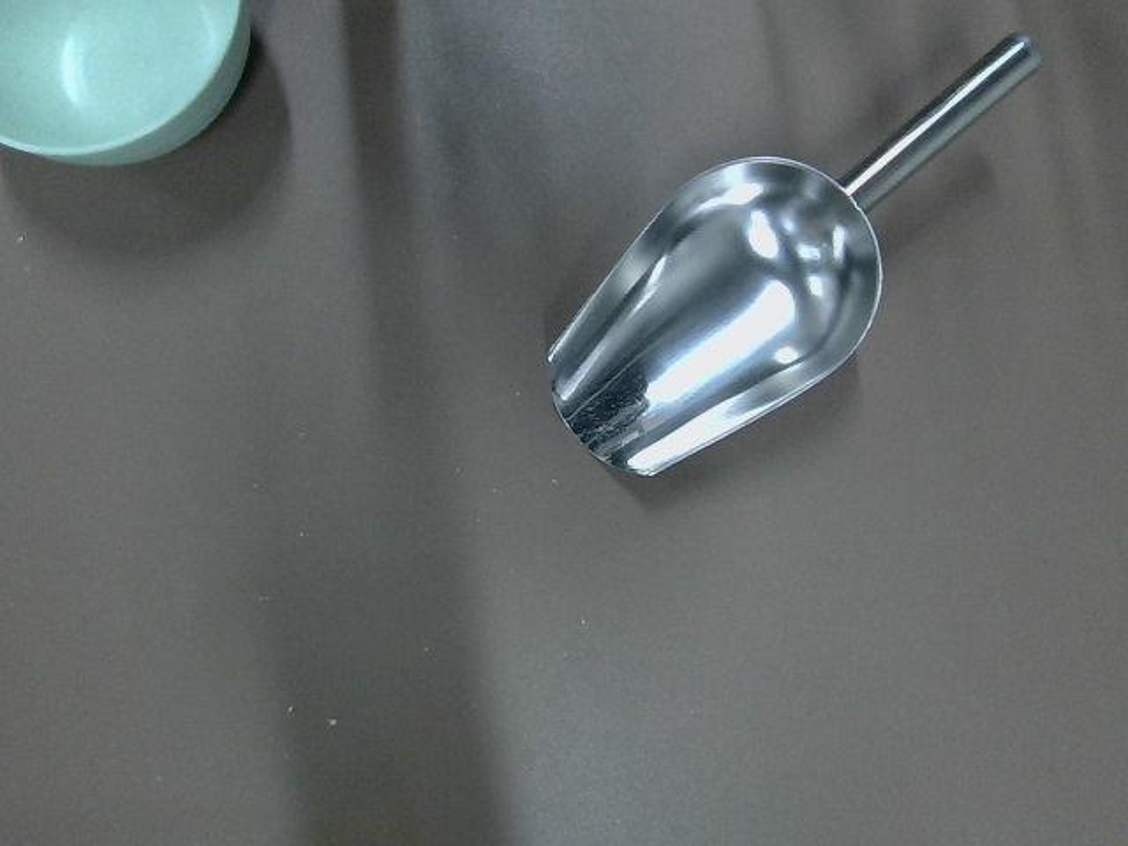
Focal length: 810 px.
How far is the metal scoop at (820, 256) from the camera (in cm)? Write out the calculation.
Real span ≈ 8.4 cm
Edges: (728, 164), (875, 311)
Span in pixels = √((875 - 728)² + (311 - 164)²) = 208 px
Distance = focal length · real span / span in pixels = 810 · 8.4 / 208 = 32.7 cm
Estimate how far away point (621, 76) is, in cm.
37.4
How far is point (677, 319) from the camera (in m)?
0.342
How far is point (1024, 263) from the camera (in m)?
0.366
